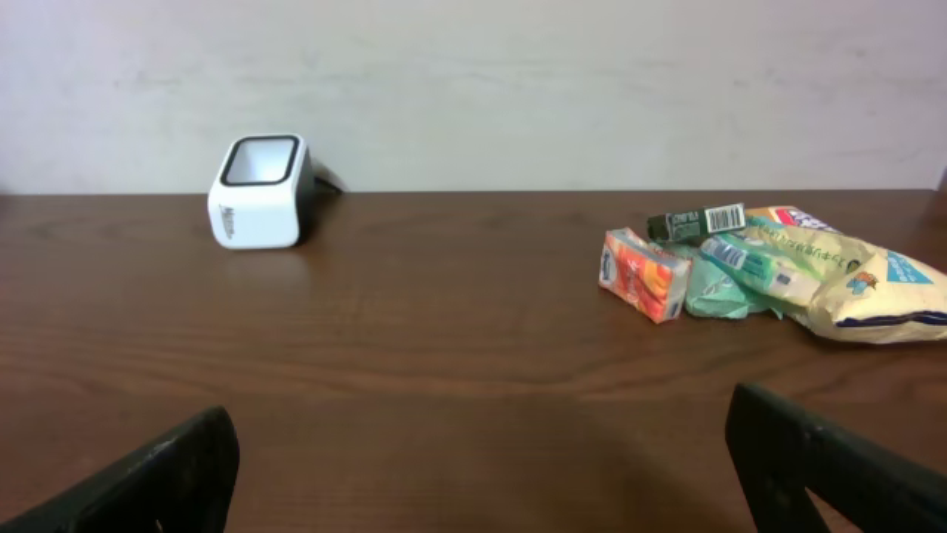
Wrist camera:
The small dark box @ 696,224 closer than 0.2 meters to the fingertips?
No
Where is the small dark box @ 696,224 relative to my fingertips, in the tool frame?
0.184 meters right; 0.061 meters down; 0.299 meters forward
